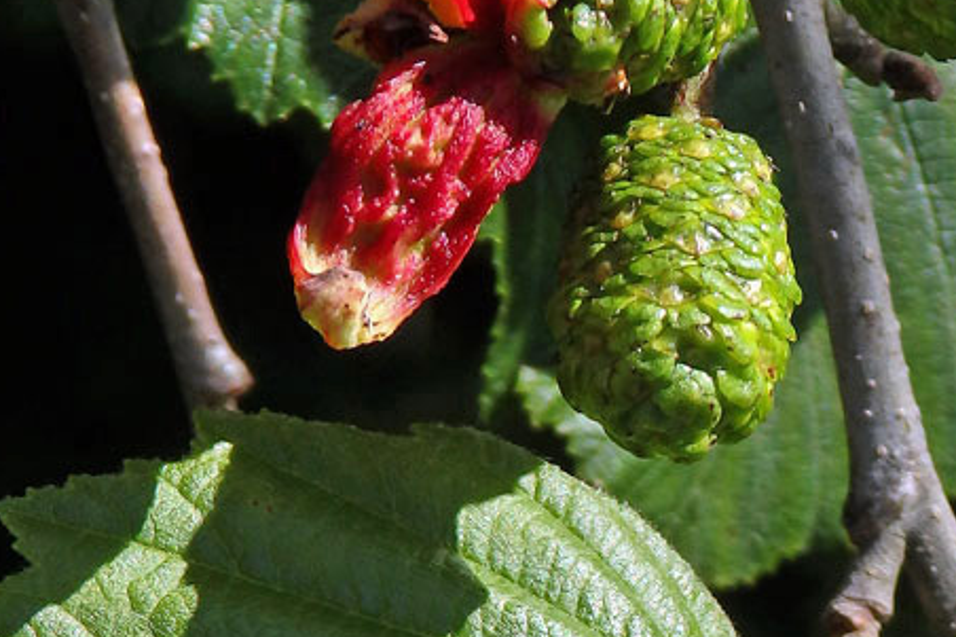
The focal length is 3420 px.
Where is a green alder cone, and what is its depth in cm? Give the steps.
Pixel: (675, 288)
Edges: (663, 453), (688, 117)
Size in the image = √((688 - 663)² + (453 - 117)²) = 337 px
Real size ≈ 1.9 cm
Depth = focal length × real size / size in the image = 3420 × 1.9 / 337 = 19.3 cm
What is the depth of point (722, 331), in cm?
18.8
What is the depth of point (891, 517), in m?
0.21
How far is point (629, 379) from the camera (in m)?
0.19
